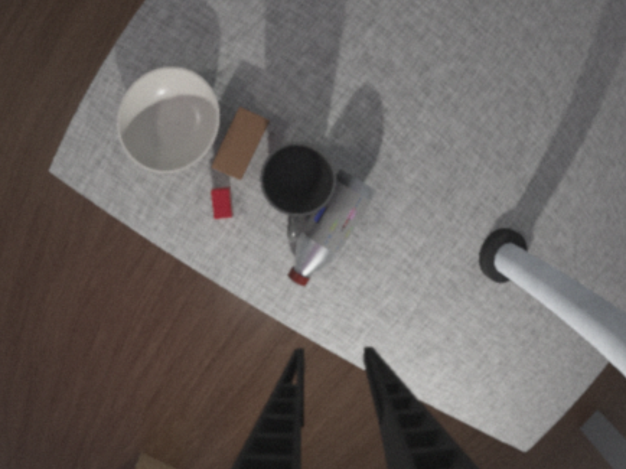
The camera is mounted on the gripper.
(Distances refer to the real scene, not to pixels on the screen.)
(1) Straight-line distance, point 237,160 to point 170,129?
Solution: About 0.106 meters.
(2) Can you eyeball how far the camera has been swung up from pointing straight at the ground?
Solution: About 16 deg.
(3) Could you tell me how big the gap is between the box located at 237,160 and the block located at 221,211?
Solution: About 0.017 meters.
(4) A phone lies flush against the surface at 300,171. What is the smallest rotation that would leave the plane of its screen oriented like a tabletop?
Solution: About 0 deg.
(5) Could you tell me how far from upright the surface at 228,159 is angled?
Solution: About 90 deg.
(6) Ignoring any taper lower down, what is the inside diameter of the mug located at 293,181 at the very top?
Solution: About 0.077 meters.
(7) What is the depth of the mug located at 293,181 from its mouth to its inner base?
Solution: About 0.093 meters.
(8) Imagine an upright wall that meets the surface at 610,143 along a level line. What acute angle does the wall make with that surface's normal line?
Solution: About 0 deg.
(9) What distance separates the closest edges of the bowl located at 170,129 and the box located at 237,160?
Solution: About 0.013 meters.
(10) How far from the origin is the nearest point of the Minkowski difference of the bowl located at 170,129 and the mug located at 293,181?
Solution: About 0.069 meters.
